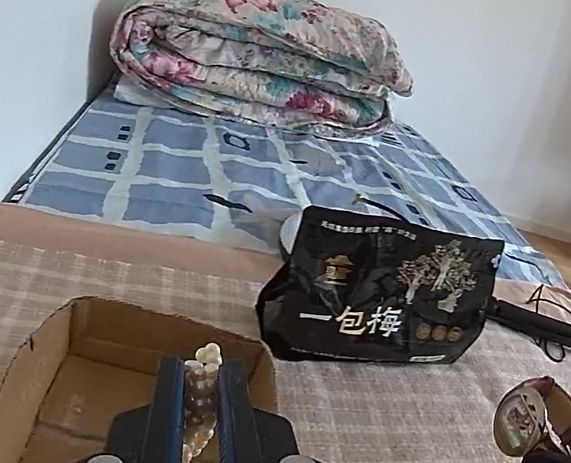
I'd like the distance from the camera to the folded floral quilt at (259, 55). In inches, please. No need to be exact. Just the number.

43

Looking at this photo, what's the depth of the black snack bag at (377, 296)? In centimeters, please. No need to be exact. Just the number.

45

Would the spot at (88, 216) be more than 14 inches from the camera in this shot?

Yep.

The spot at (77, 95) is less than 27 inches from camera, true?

Nope.

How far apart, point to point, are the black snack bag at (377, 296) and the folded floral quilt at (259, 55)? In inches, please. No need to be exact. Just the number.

32

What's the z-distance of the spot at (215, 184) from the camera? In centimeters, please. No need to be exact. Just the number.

78

